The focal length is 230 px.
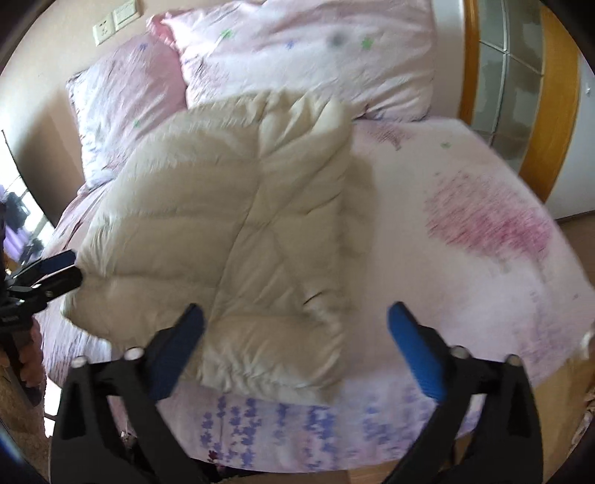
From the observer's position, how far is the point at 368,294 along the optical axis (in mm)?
183

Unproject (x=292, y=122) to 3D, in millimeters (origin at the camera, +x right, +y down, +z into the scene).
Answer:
(-2, -106, 179)

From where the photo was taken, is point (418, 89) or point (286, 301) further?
point (418, 89)

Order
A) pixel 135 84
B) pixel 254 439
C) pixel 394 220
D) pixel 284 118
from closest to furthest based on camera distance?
pixel 254 439 → pixel 284 118 → pixel 394 220 → pixel 135 84

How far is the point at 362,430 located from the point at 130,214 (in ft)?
0.782

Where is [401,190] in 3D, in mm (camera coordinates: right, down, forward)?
(138, -69, 268)

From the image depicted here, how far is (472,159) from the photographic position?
0.307 m

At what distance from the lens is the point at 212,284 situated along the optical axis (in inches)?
6.08

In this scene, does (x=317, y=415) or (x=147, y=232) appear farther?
(x=147, y=232)

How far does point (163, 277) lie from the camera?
0.481 feet

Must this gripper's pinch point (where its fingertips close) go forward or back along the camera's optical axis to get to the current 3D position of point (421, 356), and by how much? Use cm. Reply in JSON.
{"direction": "back", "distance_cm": 5.9}

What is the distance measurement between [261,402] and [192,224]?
0.452 feet

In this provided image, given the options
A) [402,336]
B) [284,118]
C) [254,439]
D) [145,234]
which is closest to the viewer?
[402,336]

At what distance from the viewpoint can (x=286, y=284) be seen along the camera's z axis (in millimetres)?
152

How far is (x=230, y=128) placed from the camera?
17.8 centimetres

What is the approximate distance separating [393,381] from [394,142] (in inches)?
14.93

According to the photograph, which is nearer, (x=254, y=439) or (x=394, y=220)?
(x=254, y=439)

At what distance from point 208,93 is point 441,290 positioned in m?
0.525

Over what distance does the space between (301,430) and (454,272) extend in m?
0.191

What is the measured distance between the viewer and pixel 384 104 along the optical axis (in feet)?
1.269

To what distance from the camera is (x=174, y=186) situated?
0.518 feet

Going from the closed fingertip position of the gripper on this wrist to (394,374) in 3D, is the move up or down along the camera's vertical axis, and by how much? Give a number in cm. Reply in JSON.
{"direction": "down", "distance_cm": 5.8}

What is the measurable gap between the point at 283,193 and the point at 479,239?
224mm

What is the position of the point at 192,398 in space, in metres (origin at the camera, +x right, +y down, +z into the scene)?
(-0.078, 0.118, 0.133)

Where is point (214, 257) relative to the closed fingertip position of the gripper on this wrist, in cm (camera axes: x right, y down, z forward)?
(-5.8, -2.7, 2.6)

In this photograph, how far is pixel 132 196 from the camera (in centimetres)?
15.7

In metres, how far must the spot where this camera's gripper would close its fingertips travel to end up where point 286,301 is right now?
0.022
